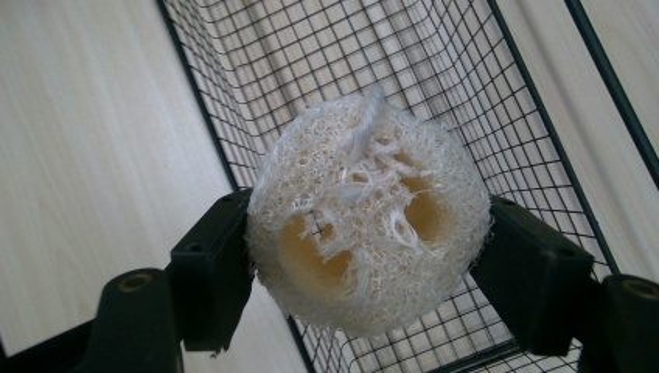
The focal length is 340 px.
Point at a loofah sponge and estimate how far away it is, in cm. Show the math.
Pixel: (369, 210)
Endpoints: (267, 158), (459, 279)
Apparent span = sqrt((459 - 267)**2 + (279 - 158)**2) = 227 px
Real span ~ 4.9 cm
Distance = focal length * real span / apparent span = 340 * 4.9 / 227 = 7.3 cm
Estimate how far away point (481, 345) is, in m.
0.228
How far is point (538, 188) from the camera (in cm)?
22.6
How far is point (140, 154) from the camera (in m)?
0.251
